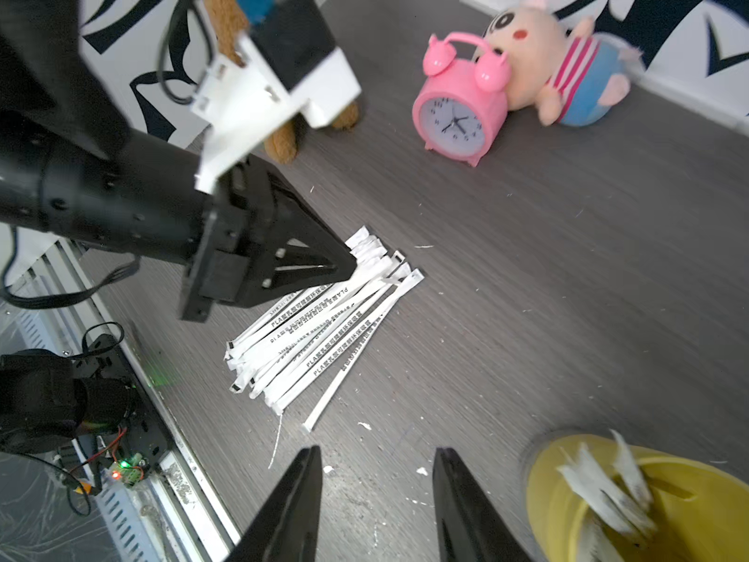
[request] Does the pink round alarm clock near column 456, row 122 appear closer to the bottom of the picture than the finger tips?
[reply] No.
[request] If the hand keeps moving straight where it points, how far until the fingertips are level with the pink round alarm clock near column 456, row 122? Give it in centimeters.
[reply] Around 34.9 cm.
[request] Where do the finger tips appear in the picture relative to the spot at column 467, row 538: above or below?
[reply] Above.
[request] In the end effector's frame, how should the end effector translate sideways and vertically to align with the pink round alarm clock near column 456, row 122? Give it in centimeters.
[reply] Right 8.3 cm; up 8.0 cm.
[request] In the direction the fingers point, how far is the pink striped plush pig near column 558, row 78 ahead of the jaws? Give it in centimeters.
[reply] Around 34.4 cm.
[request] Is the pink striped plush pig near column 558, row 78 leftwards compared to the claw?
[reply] No.
